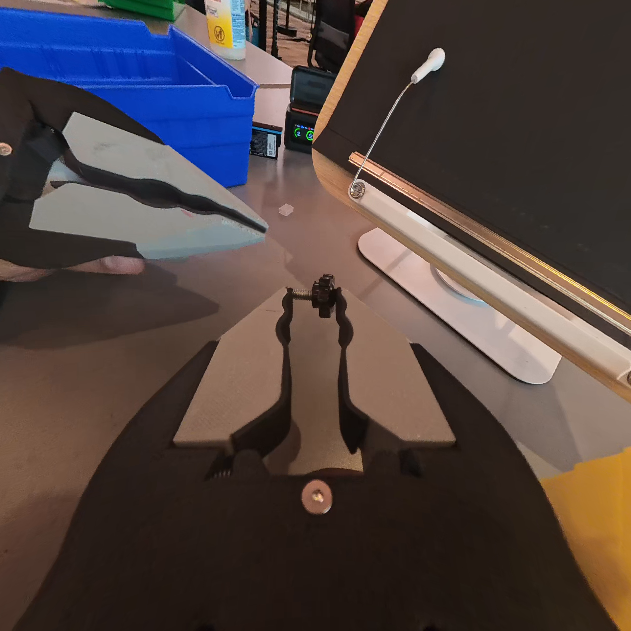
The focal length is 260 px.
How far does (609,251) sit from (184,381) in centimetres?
21.5

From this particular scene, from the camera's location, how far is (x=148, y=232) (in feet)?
0.419

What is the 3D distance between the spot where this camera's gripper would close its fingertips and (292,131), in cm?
35.5

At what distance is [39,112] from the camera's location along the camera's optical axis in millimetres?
123

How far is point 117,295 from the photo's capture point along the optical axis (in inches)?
8.36

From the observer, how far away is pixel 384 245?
1.007 ft

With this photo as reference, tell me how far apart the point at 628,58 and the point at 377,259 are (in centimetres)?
19.2

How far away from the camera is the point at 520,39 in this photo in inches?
5.89

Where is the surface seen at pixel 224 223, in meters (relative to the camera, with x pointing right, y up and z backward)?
(-0.048, 0.048, -0.139)

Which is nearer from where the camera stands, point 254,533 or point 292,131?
point 254,533

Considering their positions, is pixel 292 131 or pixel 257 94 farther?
pixel 257 94

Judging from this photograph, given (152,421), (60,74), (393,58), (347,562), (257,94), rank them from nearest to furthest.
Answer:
(347,562) → (152,421) → (393,58) → (60,74) → (257,94)

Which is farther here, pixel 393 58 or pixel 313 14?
pixel 313 14

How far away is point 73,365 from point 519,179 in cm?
30.5

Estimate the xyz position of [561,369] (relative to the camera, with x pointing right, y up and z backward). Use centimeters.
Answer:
(23.0, -5.0, -24.7)

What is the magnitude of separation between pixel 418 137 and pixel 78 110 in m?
0.193

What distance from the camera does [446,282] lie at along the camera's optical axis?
28.0cm

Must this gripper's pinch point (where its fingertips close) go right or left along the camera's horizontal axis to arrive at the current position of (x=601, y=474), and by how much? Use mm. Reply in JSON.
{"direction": "right", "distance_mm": 134}

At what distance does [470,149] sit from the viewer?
6.57 inches

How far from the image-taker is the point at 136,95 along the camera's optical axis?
0.680 feet

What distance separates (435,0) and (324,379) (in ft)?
0.848

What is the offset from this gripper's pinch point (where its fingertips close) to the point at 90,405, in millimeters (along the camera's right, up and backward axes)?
(-139, -70, -11)

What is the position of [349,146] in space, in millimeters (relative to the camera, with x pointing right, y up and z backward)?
(26, 132, -206)

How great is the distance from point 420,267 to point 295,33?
6060 mm

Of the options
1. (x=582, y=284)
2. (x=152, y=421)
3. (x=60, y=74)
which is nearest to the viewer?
(x=152, y=421)

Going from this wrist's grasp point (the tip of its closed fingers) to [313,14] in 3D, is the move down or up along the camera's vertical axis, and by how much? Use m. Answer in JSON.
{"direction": "up", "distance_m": 5.635}

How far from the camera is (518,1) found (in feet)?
0.485
